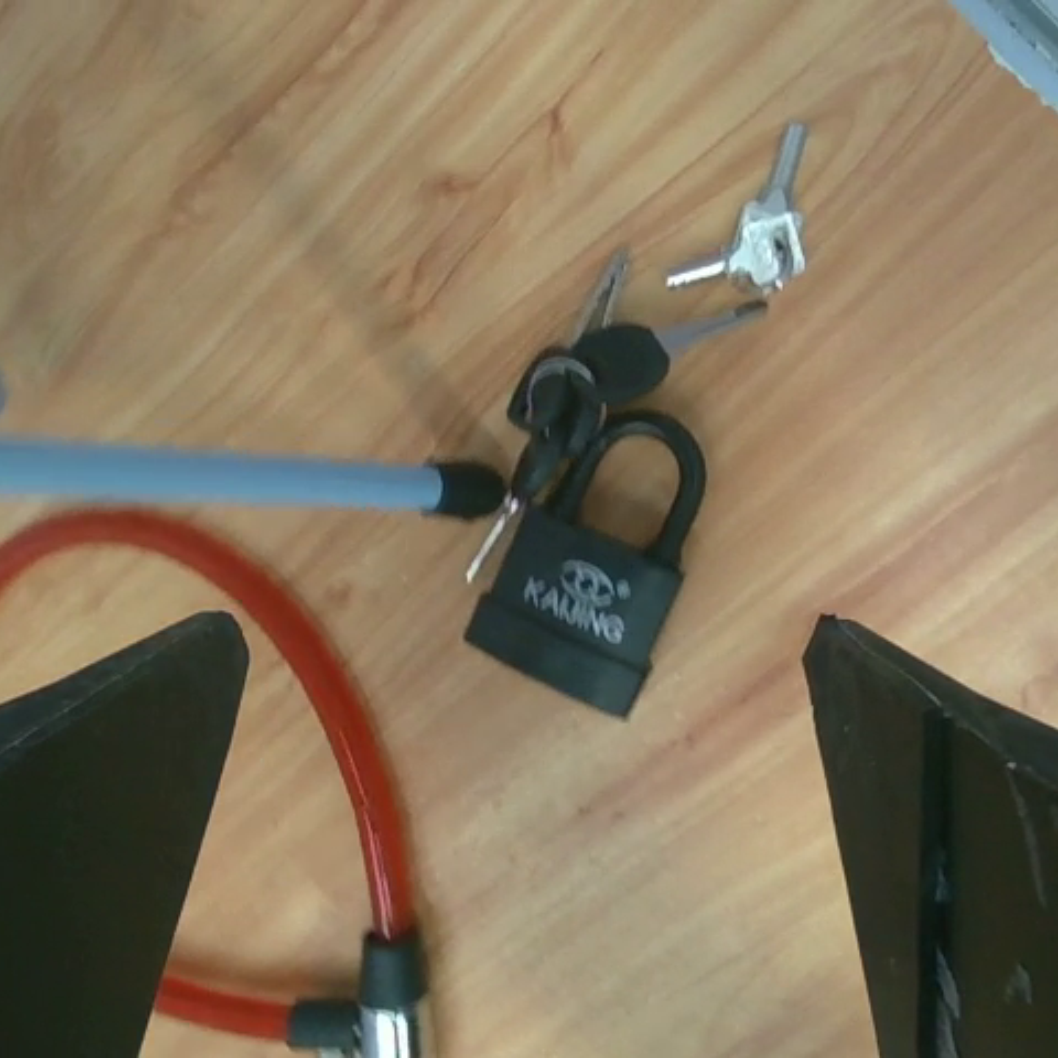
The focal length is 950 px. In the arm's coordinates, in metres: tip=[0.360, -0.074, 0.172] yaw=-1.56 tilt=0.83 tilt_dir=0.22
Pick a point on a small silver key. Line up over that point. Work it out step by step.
Small silver key: pixel (763, 258)
Spot straight below the gripper: (634, 553)
Gap right in the image ≈ 0.036 m
Gap up in the image ≈ 0.087 m
Image right, in the arm's axes = (cos(yaw), sin(yaw)) = (cos(-1.56), sin(-1.56)) = (0.011, -1.000)
Image up, in the arm's axes = (-sin(yaw), cos(yaw)) = (1.000, 0.011)
Move = gap right × image right + gap up × image up = 0.036 × (0.011, -1.000) + 0.087 × (1.000, 0.011) = (0.087, -0.035) m
Target = tip + move = (0.360, -0.074) + (0.087, -0.035) = (0.447, -0.109) m
Distance to move = √(0.087² + (-0.035)²) = 0.094 m
Already lined up (within 0.02 m)? 0.094 ≥ 0.02, so no
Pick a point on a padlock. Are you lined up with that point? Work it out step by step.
Padlock: pixel (583, 594)
Spot straight below the gripper: (634, 553)
Gap right in the image ≈ -0.015 m
Gap up in the image ≈ -0.012 m
Image right, in the arm's axes = (cos(yaw), sin(yaw)) = (cos(-1.56), sin(-1.56)) = (0.011, -1.000)
Image up, in the arm's axes = (-sin(yaw), cos(yaw)) = (1.000, 0.011)
Move = gap right × image right + gap up × image up = -0.015 × (0.011, -1.000) + (-0.012) × (1.000, 0.011) = (-0.012, 0.015) m
Target = tip + move = (0.360, -0.074) + (-0.012, 0.015) = (0.348, -0.059) m
Distance to move = √((-0.012)² + 0.015²) = 0.019 m
Lined up (within 0.02 m)? 0.019 < 0.02, so yes
